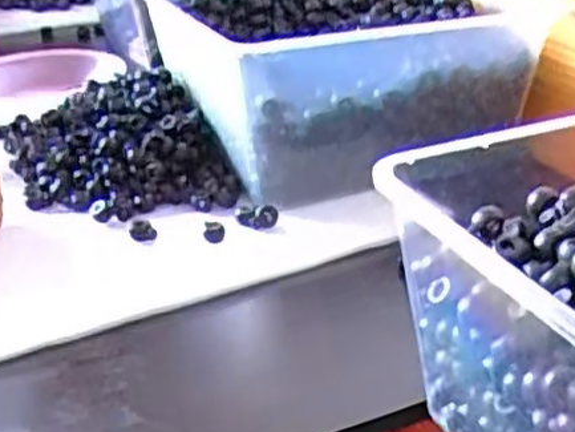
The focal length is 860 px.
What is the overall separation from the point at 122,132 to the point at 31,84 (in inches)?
17.90

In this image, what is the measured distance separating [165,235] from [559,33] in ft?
1.245

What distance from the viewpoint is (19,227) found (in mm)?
707

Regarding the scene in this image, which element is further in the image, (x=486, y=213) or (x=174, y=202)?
(x=174, y=202)

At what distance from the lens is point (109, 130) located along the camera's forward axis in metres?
0.759

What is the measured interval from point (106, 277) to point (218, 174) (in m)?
0.127

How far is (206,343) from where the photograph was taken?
56.0 centimetres

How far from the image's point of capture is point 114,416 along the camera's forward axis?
1.653 ft

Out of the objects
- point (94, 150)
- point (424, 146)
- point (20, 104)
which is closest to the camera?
point (424, 146)

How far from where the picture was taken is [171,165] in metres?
0.731

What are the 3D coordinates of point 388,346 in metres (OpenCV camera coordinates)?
(0.064, 0.083, 0.547)

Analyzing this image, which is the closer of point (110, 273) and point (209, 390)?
point (209, 390)

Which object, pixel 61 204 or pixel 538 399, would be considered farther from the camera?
pixel 61 204

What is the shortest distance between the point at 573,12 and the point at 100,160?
16.78 inches

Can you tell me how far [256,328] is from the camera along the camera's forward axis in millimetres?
585

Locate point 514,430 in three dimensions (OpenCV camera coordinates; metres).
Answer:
(0.102, 0.096, 0.383)

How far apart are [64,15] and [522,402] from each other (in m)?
1.203

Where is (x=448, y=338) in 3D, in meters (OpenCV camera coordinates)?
(0.080, 0.061, 0.424)

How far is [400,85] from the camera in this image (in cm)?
71.6

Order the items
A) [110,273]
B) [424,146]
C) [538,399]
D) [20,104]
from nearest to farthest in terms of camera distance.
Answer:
[538,399], [424,146], [110,273], [20,104]

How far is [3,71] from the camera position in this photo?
43.99 inches

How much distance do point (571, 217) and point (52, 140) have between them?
1.824 feet

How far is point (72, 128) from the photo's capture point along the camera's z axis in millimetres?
811
